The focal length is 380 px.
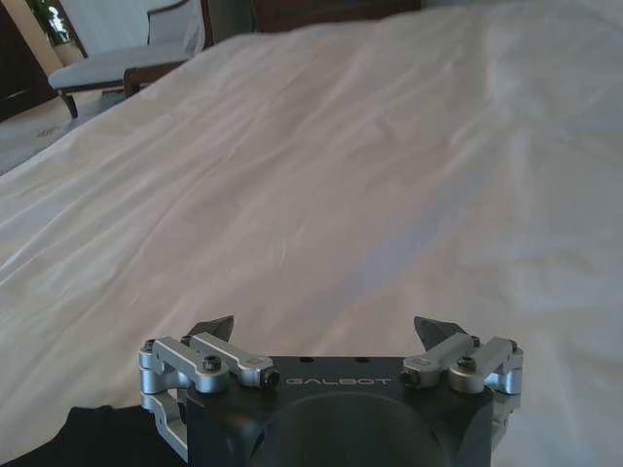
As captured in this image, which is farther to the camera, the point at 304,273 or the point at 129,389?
the point at 304,273

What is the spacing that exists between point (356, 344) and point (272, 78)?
2.237 ft

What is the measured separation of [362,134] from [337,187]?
134 millimetres

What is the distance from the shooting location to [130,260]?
0.413 metres

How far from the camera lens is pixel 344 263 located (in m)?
0.351

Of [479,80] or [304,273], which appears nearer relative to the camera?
[304,273]

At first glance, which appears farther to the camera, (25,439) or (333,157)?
(333,157)

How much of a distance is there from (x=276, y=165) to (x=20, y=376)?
13.92 inches

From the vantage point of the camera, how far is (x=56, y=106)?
378.2cm

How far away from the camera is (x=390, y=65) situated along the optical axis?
2.459 feet

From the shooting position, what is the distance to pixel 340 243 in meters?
0.370

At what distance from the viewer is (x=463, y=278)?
31.7 cm

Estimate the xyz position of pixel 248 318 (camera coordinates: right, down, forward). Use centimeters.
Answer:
(-4.9, 7.0, 32.2)

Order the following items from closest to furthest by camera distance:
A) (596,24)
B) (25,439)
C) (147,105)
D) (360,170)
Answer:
(25,439) → (360,170) → (596,24) → (147,105)

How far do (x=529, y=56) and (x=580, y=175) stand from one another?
347mm

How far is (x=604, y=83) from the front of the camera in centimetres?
48.9

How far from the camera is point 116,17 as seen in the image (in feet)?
11.025

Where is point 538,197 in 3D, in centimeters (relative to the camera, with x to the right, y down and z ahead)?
(21.9, -3.6, 35.9)

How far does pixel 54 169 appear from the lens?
0.669 meters

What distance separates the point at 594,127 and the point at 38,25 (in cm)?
520.8

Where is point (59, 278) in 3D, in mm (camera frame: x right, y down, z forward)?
(-272, 47, 415)

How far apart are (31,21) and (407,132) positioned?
4992 millimetres

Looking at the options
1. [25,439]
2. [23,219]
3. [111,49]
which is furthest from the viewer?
[111,49]
